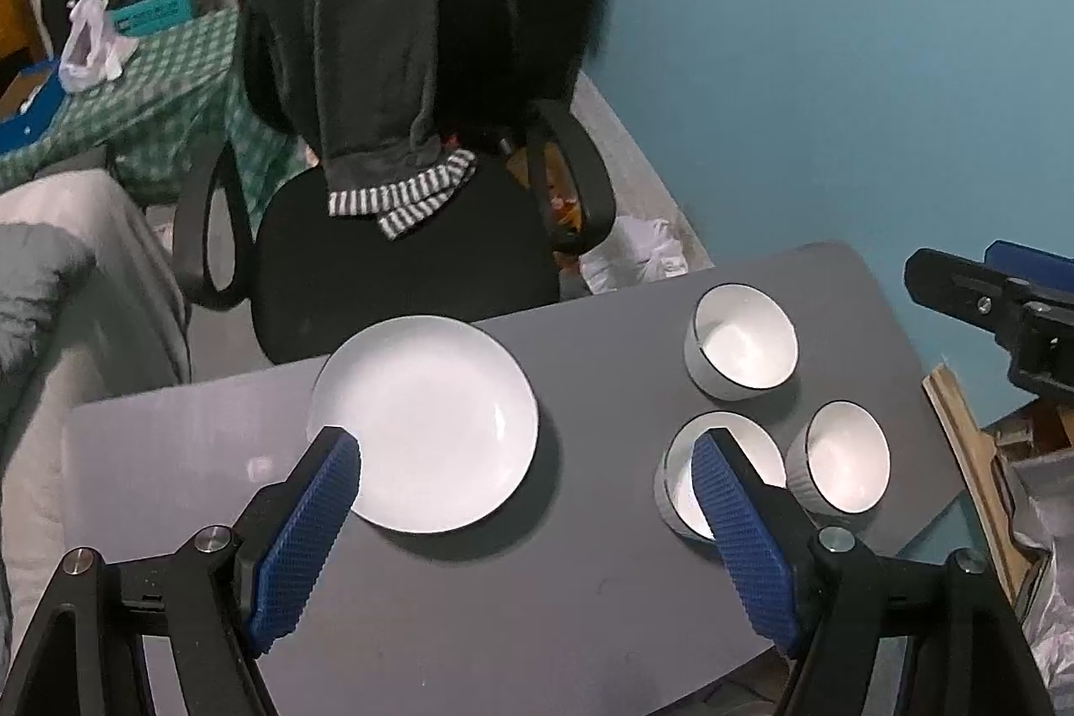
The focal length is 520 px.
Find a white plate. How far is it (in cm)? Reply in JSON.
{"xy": [434, 418], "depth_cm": 40.8}
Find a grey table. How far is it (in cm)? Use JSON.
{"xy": [595, 554], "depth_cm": 37.3}
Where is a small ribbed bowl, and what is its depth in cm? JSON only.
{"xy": [846, 456], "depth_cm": 42.0}
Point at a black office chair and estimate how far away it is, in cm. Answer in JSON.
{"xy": [393, 274], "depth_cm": 74.2}
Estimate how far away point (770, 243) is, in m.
0.758
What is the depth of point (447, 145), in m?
0.886
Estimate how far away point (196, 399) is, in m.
0.390
